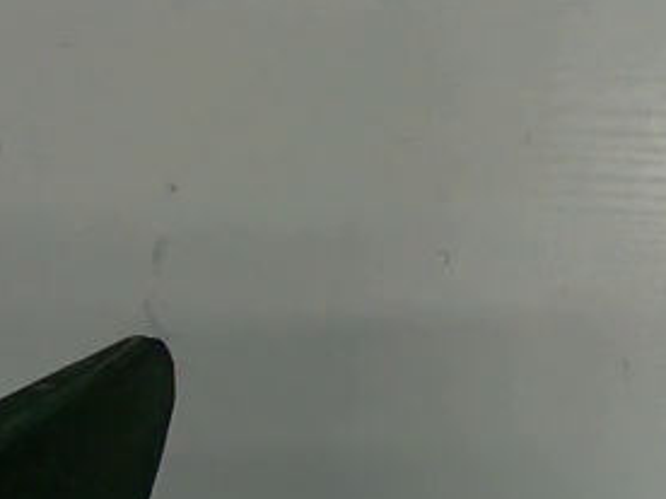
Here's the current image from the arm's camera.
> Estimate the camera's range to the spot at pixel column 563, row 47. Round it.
The camera is 0.29 meters from the spot at pixel column 563, row 47.
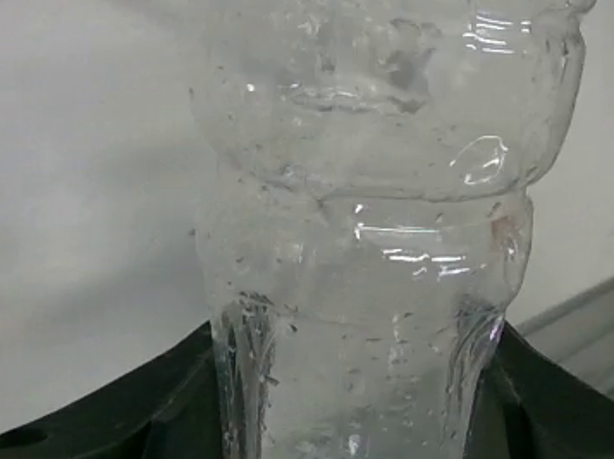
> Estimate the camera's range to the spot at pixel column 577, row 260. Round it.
The camera is 0.48 meters from the spot at pixel column 577, row 260.
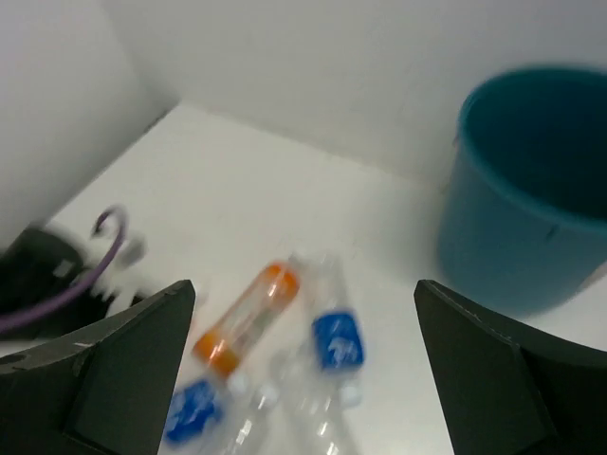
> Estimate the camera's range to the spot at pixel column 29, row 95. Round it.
The camera is 0.74 meters from the spot at pixel column 29, row 95.
